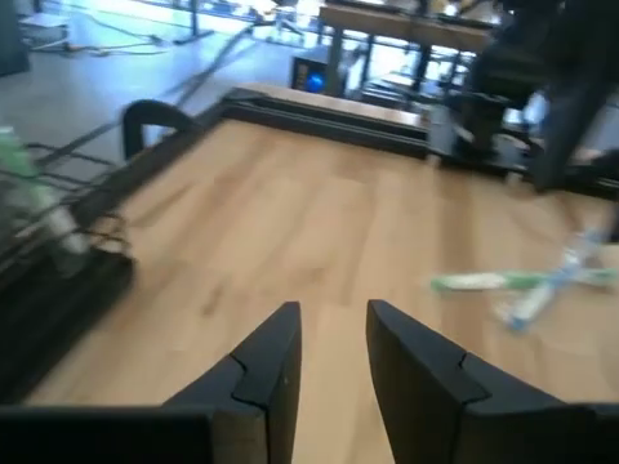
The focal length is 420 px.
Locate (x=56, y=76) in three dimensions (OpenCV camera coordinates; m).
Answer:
(-1.814, -1.113, 2.932)

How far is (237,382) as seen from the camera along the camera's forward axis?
2.49 inches

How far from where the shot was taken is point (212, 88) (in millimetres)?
3053

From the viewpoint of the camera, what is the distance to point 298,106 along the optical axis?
64.8cm

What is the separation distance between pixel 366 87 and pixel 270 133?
2270mm

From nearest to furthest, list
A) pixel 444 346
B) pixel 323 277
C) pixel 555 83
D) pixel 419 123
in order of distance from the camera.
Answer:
pixel 444 346 < pixel 555 83 < pixel 323 277 < pixel 419 123

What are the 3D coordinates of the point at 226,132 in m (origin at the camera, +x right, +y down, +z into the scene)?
(-0.117, -0.140, 0.585)

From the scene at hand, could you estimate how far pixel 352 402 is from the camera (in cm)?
26.8

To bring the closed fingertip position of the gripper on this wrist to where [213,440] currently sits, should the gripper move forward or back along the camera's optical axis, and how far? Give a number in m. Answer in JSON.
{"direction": "back", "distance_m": 0.075}

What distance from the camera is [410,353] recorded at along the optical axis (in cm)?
7.5

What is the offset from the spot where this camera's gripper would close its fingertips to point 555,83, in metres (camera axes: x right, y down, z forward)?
(0.089, -0.078, 0.055)

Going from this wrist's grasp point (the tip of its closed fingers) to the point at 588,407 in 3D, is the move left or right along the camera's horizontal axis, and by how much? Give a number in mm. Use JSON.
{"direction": "right", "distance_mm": 17}

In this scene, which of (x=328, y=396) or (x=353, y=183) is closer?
(x=328, y=396)

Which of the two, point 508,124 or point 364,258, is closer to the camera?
point 364,258

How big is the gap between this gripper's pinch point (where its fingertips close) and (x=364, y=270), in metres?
0.272

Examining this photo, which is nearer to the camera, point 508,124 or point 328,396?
point 328,396

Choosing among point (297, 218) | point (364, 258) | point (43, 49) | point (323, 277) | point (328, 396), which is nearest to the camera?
point (328, 396)

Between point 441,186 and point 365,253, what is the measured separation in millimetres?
189

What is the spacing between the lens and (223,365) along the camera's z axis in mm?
69

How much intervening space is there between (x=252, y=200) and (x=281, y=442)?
0.391 m

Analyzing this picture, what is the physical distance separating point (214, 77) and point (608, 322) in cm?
329.4

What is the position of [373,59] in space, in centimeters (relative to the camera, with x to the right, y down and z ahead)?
(41.3, -111.4, 271.6)

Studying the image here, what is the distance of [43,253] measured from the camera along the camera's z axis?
0.291 m

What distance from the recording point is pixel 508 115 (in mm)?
549

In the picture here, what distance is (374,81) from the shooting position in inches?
109.47

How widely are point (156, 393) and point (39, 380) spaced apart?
7.3 cm

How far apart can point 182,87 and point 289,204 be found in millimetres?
2945
